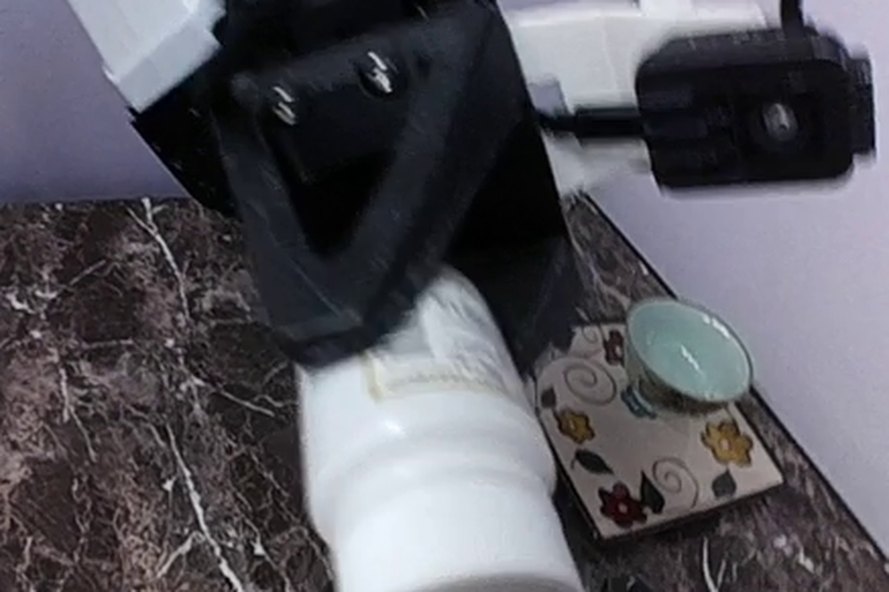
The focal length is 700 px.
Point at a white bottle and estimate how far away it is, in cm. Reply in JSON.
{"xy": [428, 460], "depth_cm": 7.6}
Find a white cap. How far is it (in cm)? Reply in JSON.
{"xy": [458, 582], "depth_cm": 6.5}
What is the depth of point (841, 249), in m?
0.592
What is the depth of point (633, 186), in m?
0.828
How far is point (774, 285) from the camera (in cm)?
65.9
